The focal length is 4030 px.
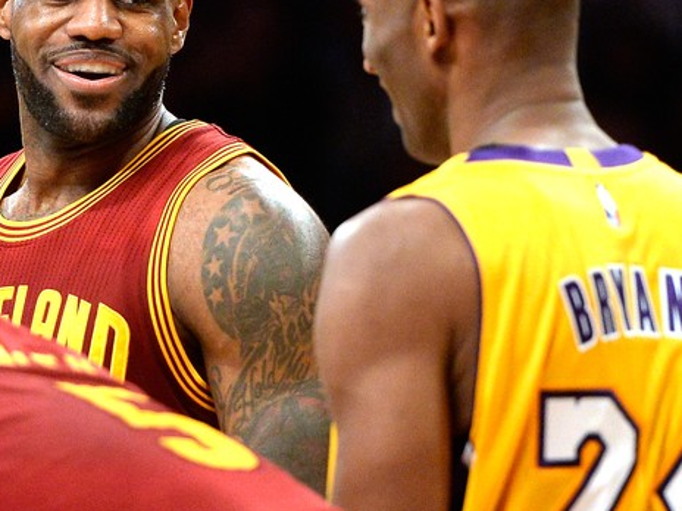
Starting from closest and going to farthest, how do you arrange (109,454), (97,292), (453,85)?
(109,454) < (453,85) < (97,292)

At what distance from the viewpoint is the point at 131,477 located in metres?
4.95

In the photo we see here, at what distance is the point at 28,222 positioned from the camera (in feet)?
28.1

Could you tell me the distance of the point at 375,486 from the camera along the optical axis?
214 inches

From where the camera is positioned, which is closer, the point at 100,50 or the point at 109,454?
the point at 109,454

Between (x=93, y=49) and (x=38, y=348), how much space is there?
3.00m

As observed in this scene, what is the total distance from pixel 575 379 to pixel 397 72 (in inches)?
30.5

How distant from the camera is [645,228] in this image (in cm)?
568

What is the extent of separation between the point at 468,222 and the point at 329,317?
23 centimetres

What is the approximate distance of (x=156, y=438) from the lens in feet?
16.8

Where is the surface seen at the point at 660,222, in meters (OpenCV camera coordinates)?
(0.45, -0.05, 5.71)

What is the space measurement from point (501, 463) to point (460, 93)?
752 mm

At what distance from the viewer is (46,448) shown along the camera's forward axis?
497 centimetres

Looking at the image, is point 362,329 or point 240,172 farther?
point 240,172

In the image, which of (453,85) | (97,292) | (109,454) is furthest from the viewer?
(97,292)

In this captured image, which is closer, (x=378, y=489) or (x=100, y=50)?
(x=378, y=489)

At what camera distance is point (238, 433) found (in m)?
7.61

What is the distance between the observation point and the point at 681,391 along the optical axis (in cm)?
551

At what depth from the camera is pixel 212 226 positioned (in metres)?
7.94

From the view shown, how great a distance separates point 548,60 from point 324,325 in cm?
65

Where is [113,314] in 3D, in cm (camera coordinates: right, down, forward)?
(-45, 12, 799)

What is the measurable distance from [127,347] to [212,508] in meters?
3.00

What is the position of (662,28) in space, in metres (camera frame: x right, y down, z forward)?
(1.14, -0.81, 14.41)
